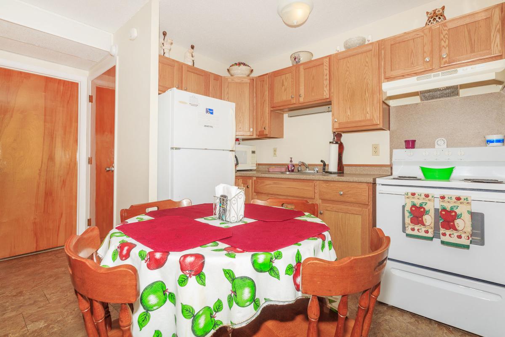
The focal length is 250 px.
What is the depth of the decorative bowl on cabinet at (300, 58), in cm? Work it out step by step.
Endpoints: (290, 59), (313, 54)
True span ≈ 27.6 cm
Apparent span = √((313 - 290)² + (59 - 54)²) = 24 px
Distance from the camera = focal length × true span / apparent span = 250 × 27.6 / 24 = 287.5 cm
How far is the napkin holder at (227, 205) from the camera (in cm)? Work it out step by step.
Endpoints: (229, 185), (229, 223)
True span ≈ 17.0 cm
Apparent span = 223 - 185 = 38 px
Distance from the camera = focal length × true span / apparent span = 250 × 17.0 / 38 = 111.8 cm
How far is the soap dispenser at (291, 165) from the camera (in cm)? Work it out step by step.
Endpoints: (291, 157), (291, 172)
True span ≈ 19.0 cm
Apparent span = 172 - 157 = 15 px
Distance from the camera = focal length × true span / apparent span = 250 × 19.0 / 15 = 316.7 cm
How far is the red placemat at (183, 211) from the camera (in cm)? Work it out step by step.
Endpoints: (146, 215), (213, 205)
True span ≈ 35.4 cm
Apparent span = √((213 - 146)² + (215 - 205)²) = 68 px
Distance from the camera = focal length × true span / apparent span = 250 × 35.4 / 68 = 130.1 cm
